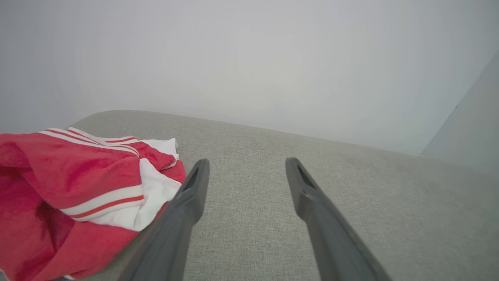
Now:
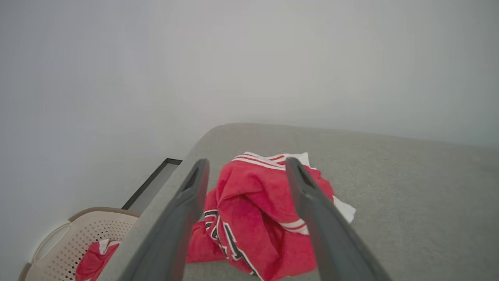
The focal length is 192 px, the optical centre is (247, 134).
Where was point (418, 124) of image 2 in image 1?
[314, 121]
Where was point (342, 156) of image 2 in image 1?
[220, 145]
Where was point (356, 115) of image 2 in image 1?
[261, 110]
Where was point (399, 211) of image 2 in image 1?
[252, 198]
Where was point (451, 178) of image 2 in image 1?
[316, 166]
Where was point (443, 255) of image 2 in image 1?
[281, 242]
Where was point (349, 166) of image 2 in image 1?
[222, 154]
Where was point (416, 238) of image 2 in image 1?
[258, 225]
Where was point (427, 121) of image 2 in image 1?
[321, 119]
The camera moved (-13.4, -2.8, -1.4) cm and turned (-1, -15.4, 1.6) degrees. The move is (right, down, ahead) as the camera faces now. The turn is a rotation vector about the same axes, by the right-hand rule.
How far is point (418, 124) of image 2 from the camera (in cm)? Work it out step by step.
Same point in image 1: (314, 121)
Lens distortion: too large to triangulate
Depth ≈ 53.9 cm
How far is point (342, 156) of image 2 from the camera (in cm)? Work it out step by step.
Same point in image 1: (220, 145)
Lens distortion: small
Corrected for the turn = (220, 145) rotated by (1, 15.4, -1.6) degrees = (272, 142)
Disparity in x = 272 − 342 = -70 px
Pixels from centre = 272 − 247 = 25 px
Depth = (focal length × move right − pixels from centre × move ahead) ÷ disparity = (192 × (-13.4) − 25 × (-1.4)) ÷ (-70) = (-2572.8 − (-35)) ÷ (-70) = -2537.8 ÷ (-70) = 36.3 cm
